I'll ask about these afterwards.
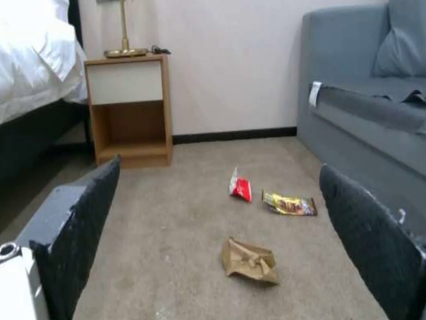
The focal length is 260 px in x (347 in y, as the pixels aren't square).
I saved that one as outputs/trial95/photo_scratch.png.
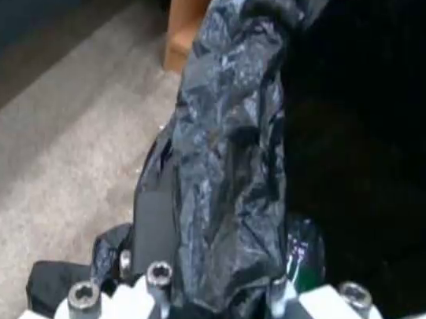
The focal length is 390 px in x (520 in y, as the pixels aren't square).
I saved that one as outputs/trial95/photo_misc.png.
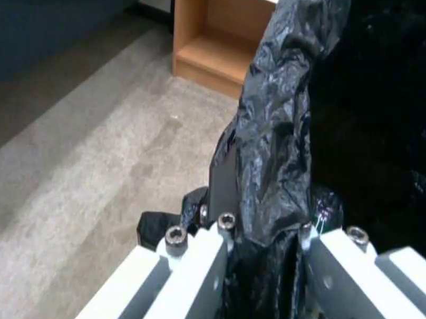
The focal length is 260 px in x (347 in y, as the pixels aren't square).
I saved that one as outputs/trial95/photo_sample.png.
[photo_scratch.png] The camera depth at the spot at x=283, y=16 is 1642 mm.
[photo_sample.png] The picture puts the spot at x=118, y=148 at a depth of 699 mm.
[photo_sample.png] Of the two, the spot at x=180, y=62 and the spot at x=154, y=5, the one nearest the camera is the spot at x=180, y=62.
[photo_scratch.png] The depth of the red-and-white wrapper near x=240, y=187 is 1154 mm.
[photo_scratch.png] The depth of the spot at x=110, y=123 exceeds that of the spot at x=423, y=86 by 554 mm.
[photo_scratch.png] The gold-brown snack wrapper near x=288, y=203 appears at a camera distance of 1053 mm.
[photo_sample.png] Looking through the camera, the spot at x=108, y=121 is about 757 mm away.
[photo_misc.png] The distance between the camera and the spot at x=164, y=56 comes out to 1075 mm.
